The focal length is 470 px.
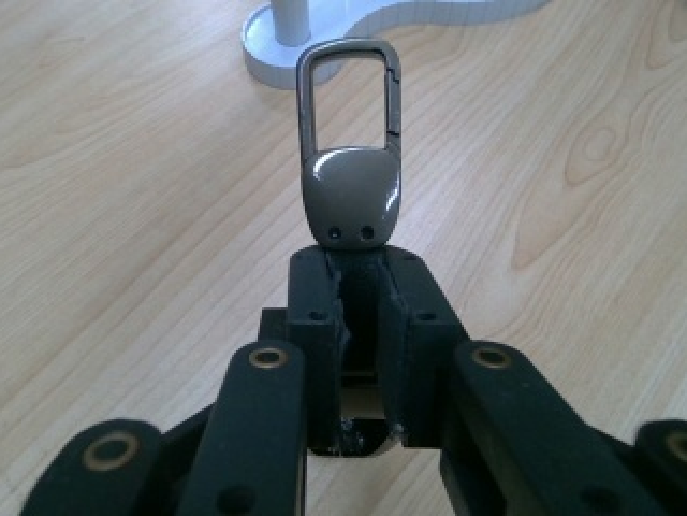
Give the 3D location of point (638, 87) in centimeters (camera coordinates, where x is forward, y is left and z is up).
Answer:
(26.6, -16.0, 9.3)

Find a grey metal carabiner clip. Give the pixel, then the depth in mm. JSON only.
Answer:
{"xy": [348, 162], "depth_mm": 107}

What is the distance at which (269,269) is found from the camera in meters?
0.214

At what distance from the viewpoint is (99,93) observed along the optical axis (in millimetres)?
258

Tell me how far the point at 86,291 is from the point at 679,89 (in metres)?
0.324

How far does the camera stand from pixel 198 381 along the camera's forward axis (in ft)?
0.629

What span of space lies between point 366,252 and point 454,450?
50mm

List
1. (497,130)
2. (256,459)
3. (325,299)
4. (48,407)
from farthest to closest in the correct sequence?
1. (497,130)
2. (48,407)
3. (325,299)
4. (256,459)

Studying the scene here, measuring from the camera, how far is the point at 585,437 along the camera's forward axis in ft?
0.191

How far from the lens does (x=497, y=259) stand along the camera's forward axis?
0.219 metres

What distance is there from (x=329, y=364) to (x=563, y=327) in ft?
0.519

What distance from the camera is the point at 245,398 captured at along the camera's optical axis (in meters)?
0.063

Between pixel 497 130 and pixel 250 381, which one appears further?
pixel 497 130

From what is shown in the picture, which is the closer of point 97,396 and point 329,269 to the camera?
point 329,269

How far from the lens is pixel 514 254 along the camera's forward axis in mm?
220

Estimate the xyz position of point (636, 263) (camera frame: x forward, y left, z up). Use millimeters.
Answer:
(220, -131, -2)

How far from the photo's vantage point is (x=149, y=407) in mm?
187
